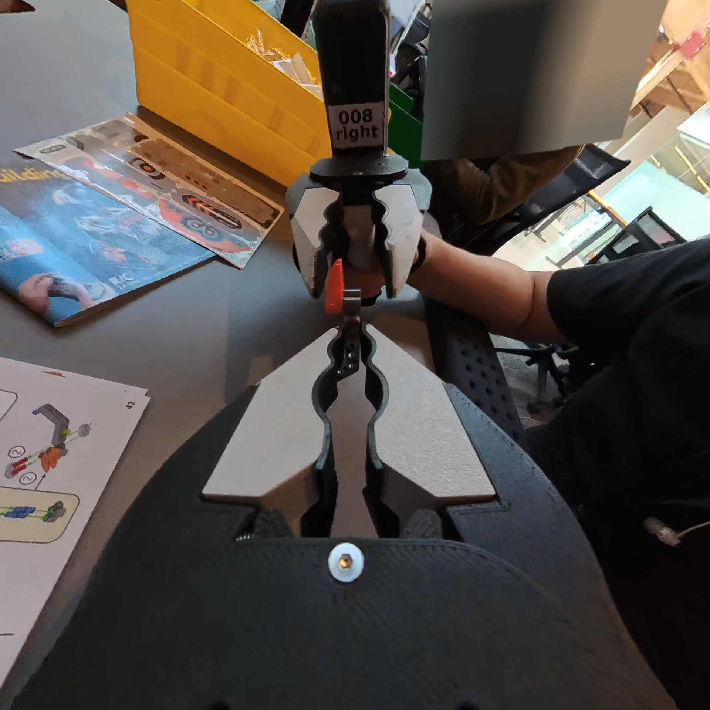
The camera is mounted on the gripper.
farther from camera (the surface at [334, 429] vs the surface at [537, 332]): the surface at [537, 332]
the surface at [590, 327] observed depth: 35.6 cm
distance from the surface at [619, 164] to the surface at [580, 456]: 102.9 cm
